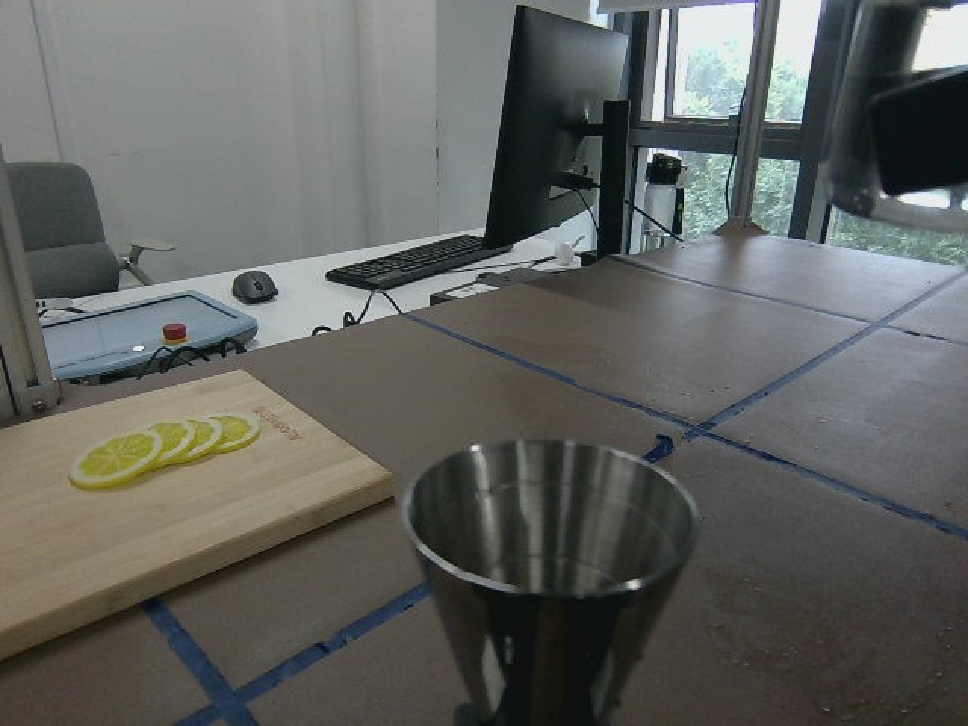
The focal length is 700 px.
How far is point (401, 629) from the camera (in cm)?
36.0
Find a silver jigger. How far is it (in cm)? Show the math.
Position in the image: (533, 620)
Edges: (430, 583), (672, 583)
Apparent span = 672 − 430 = 242 px
True span ≈ 6.5 cm
Depth = focal length × true span ÷ apparent span = 700 × 6.5 ÷ 242 = 18.8 cm
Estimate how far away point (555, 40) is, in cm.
97.7
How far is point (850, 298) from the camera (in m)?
0.930
